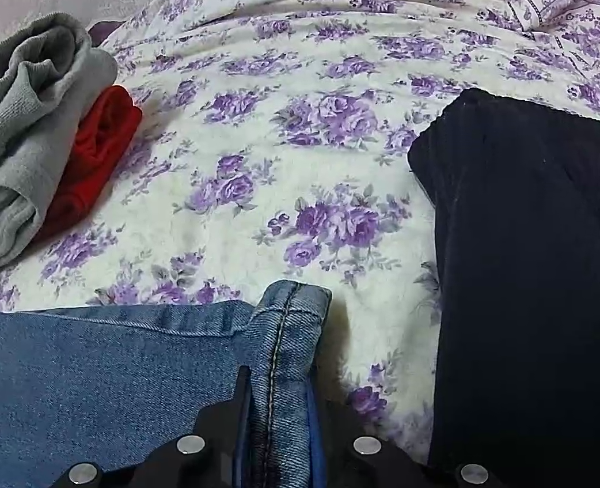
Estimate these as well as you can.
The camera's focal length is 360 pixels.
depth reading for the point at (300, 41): 328 mm
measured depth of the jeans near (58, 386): 117 mm
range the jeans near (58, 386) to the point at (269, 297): 101 mm
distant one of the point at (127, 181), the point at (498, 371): the point at (127, 181)
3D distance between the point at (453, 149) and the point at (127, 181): 202 mm
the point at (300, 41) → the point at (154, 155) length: 201 mm
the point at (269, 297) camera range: 125 mm
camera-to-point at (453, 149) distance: 142 mm
